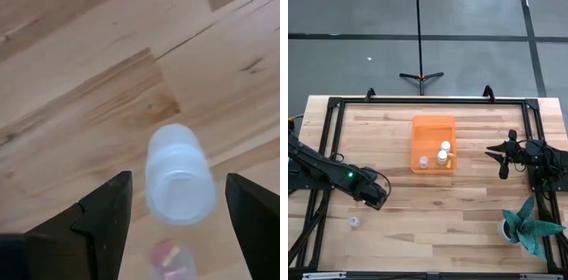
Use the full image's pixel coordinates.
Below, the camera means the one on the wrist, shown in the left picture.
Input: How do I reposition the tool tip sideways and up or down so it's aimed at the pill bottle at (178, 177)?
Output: Needs 0.2 centimeters to the left and 0.3 centimeters up to point at the pill bottle at (178, 177).
